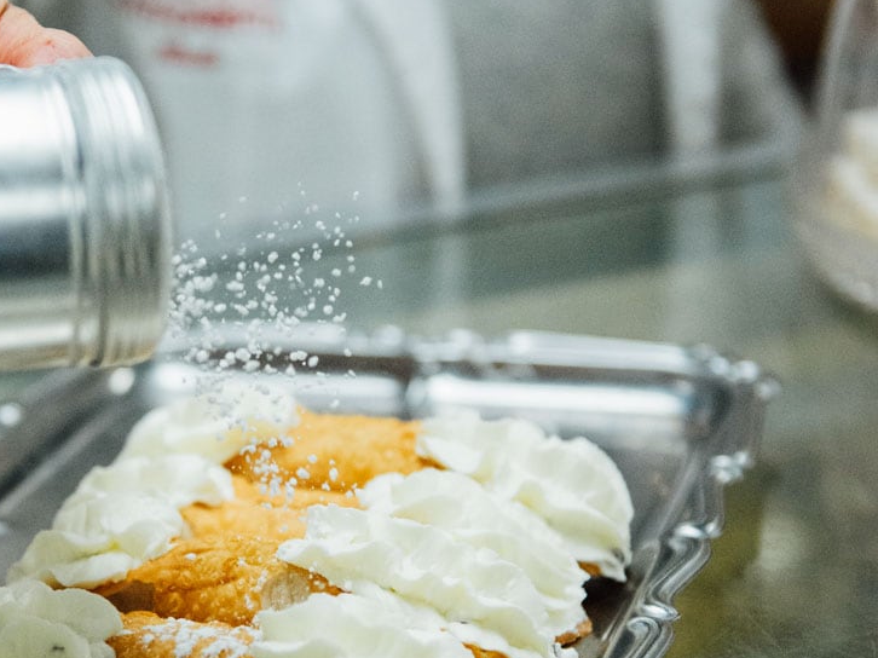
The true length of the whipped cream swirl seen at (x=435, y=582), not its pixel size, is 3.0 inches.
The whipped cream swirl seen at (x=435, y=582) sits 20.8 inches from the camera.
